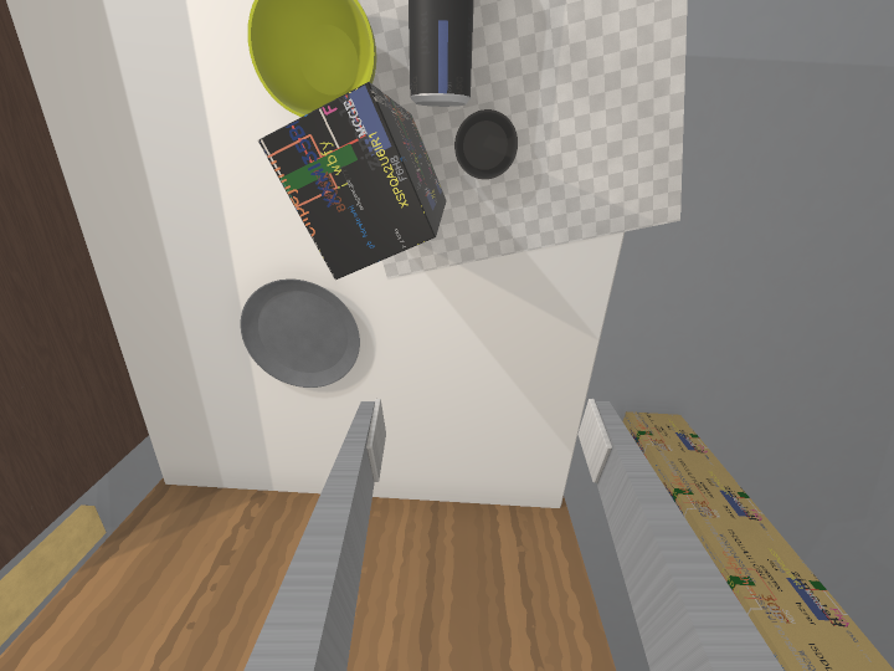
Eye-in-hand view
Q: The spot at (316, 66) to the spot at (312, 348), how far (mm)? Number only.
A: 293
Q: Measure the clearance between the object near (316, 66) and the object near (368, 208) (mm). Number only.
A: 17
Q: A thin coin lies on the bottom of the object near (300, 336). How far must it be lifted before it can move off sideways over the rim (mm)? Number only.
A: 9
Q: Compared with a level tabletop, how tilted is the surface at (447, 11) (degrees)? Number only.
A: 14
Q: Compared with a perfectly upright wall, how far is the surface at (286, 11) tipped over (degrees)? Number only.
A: 30
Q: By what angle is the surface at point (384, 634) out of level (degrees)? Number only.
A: 90
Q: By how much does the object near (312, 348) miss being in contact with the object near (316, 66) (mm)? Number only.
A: 164
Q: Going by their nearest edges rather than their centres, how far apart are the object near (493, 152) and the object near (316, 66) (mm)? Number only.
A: 83
